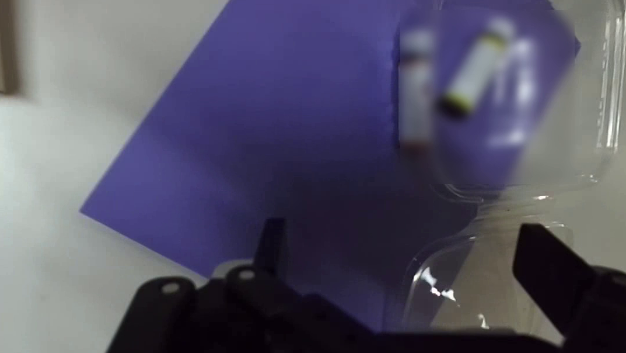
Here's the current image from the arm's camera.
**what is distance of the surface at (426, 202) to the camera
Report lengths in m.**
Approx. 0.329 m.

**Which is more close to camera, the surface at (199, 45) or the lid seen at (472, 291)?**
The surface at (199, 45).

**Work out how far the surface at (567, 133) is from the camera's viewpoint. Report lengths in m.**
Approx. 0.388 m.

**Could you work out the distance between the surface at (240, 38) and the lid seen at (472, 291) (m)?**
Approx. 0.274 m.

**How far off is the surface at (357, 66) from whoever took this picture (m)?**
Approx. 0.290 m.

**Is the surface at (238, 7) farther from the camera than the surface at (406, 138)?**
No.

